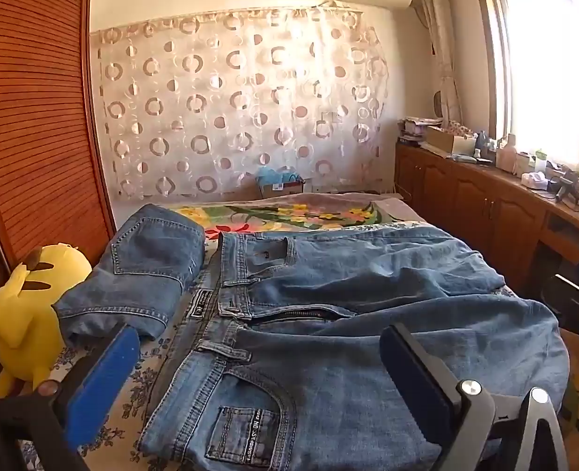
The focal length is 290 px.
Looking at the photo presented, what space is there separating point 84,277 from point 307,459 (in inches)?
27.87

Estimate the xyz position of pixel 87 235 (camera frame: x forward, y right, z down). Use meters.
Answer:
(0.996, -0.843, -0.005)

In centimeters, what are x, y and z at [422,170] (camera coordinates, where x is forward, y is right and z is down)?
(197.0, 101.3, -48.8)

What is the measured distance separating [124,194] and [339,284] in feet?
7.229

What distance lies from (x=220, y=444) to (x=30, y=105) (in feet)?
3.466

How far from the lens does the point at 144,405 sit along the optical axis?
0.742 feet

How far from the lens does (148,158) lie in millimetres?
1971

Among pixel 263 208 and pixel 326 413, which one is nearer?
pixel 326 413

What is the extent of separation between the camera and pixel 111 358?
0.249 ft

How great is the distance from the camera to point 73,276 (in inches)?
22.56

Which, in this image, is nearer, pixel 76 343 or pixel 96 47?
pixel 76 343

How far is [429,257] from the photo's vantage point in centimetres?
44.1

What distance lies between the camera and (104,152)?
6.107 ft

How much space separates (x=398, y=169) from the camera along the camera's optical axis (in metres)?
2.323

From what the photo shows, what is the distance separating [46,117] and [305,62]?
1790 mm

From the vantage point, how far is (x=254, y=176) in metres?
2.194

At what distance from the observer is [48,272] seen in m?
0.529

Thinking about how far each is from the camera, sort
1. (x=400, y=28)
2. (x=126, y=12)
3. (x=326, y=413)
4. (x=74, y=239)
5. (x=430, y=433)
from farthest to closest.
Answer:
1. (x=400, y=28)
2. (x=126, y=12)
3. (x=74, y=239)
4. (x=326, y=413)
5. (x=430, y=433)

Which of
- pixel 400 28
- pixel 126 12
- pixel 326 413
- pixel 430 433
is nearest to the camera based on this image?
pixel 430 433

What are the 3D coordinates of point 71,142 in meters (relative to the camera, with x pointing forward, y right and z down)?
(0.865, -0.861, -0.385)

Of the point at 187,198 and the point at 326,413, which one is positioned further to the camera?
the point at 187,198

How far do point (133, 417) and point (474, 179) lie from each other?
1.837 m

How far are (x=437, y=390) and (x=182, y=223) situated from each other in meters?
0.487
